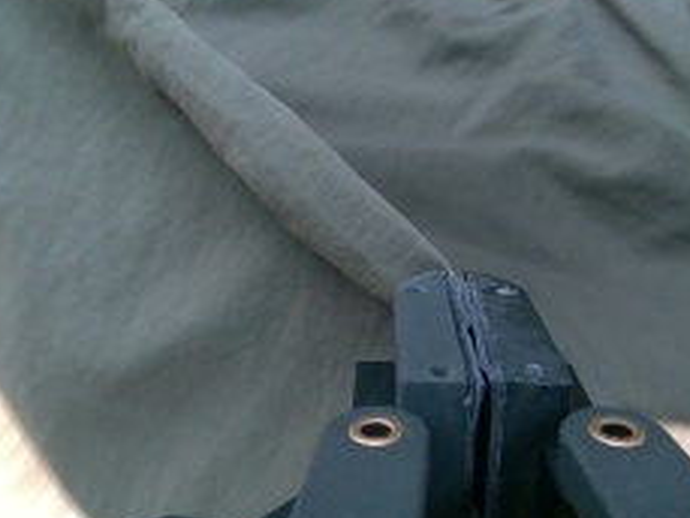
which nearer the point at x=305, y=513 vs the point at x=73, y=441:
the point at x=305, y=513
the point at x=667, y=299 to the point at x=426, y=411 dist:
7 inches
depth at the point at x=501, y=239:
10 inches
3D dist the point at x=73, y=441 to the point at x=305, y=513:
7 inches
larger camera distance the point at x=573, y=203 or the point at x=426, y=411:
the point at x=573, y=203
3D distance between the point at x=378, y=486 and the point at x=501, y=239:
8 inches
